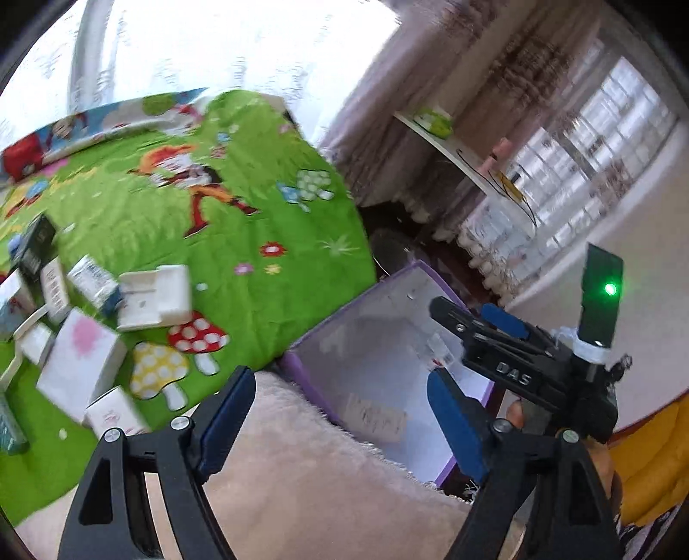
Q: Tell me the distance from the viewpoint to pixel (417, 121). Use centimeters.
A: The depth is 80.9 centimeters.
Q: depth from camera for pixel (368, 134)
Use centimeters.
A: The camera is 85.0 centimeters from pixel (368, 134).
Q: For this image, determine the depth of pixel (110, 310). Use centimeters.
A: That's 19.2 centimeters.
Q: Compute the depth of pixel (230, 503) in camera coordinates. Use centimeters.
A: The depth is 11.2 centimeters.
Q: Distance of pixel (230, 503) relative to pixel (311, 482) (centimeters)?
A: Roughly 5.3 centimeters in a straight line.
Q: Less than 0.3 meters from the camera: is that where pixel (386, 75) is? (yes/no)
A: No.
